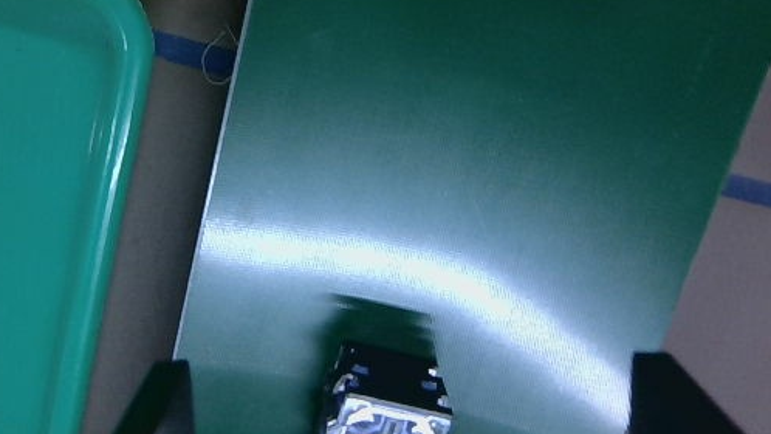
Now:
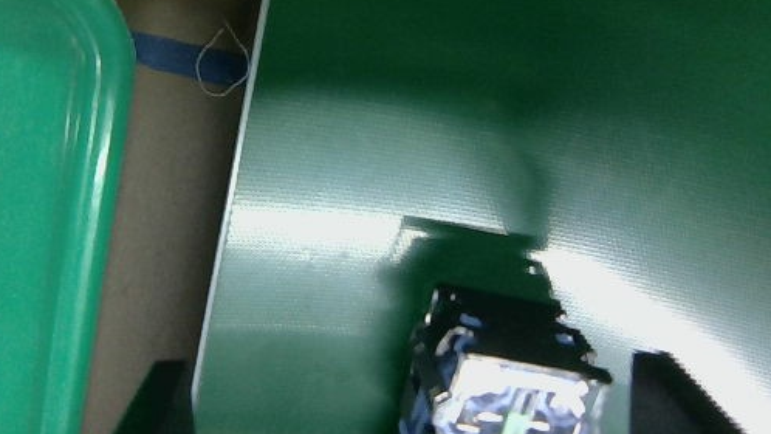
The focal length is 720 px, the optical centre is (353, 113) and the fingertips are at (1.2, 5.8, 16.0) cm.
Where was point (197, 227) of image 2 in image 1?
[195, 193]
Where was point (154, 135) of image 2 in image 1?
[166, 115]
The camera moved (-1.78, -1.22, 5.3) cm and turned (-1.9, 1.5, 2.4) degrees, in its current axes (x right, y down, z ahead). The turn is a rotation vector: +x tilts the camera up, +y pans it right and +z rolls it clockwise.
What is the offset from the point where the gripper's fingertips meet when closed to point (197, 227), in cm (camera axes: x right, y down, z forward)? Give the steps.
Same point in image 1: (195, 193)
Lens distortion: small
Corrected for the turn = (195, 193) rotated by (1.9, -1.5, -2.4) degrees = (179, 176)
Parallax in y = 176 - 227 = -51 px
Pixels from centre = 176 - 113 = 63 px
Depth = (focal length · move down - pixels from centre · move ahead) / parallax = (720 · (-1.22) - 63 · 5.3) / (-51) = (-878.4 - 333.9) / (-51) = -1212.3 / (-51) = 23.8 cm
Right of the camera = (x - centre x) · depth / focal length = (197 - 353) · 23.8 / 720 = -5.2 cm
Down from the camera = (y - centre y) · depth / focal length = (227 - 113) · 23.8 / 720 = 3.8 cm
Offset = (right, down, depth) - fingertips = (-5.2, 3.8, 23.8) - (1.2, 5.8, 16.0) = (-6.4, -2.0, 7.8) cm
Between the fingers? no
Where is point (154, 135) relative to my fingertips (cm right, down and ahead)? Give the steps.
Same point in image 1: (166, 115)
Lens distortion: small
Corrected for the turn = (166, 115) rotated by (1.9, -1.5, -2.4) degrees = (145, 99)
Parallax in y = 99 - 135 = -36 px
Pixels from centre = 99 - 113 = -14 px
Depth = (focal length · move down - pixels from centre · move ahead) / parallax = (720 · (-1.22) - (-14) · 5.3) / (-36) = (-878.4 - (-74.2)) / (-36) = -804.2 / (-36) = 22.3 cm
Right of the camera = (x - centre x) · depth / focal length = (154 - 353) · 22.3 / 720 = -6.2 cm
Down from the camera = (y - centre y) · depth / focal length = (135 - 113) · 22.3 / 720 = 0.7 cm
Offset = (right, down, depth) - fingertips = (-6.2, 0.7, 22.3) - (1.2, 5.8, 16.0) = (-7.4, -5.1, 6.3) cm
Between the fingers? no
